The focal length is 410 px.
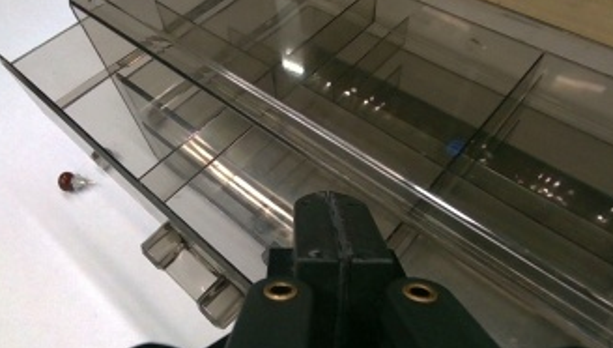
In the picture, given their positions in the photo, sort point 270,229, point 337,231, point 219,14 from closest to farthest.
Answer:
point 337,231 → point 270,229 → point 219,14

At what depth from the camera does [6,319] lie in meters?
0.19

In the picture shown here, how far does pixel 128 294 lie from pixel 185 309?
0.107 feet

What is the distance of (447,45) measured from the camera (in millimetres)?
226

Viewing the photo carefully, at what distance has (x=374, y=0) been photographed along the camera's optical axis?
23.5 centimetres

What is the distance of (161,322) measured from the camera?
0.19 m

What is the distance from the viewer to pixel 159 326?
0.619ft

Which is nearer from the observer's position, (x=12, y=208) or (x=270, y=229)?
(x=270, y=229)

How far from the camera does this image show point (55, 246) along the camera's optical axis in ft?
0.71

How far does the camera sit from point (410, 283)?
72 mm

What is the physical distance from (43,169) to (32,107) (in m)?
0.06

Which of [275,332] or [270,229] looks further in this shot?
[270,229]

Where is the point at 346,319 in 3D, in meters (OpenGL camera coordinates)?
(0.007, -0.027, -0.075)

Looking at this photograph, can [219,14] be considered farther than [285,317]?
Yes

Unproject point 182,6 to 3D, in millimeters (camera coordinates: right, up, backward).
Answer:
(-60, 80, -196)

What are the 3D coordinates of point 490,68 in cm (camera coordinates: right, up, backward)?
(9.6, 5.5, -22.0)

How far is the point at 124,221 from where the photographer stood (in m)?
0.22

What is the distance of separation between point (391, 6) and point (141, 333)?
216 mm

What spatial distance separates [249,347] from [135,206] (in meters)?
0.19

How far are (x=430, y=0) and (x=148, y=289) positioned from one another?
0.681ft

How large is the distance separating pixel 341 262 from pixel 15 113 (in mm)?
294

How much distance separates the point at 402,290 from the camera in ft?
0.23

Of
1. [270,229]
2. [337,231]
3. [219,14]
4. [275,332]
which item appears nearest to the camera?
[275,332]
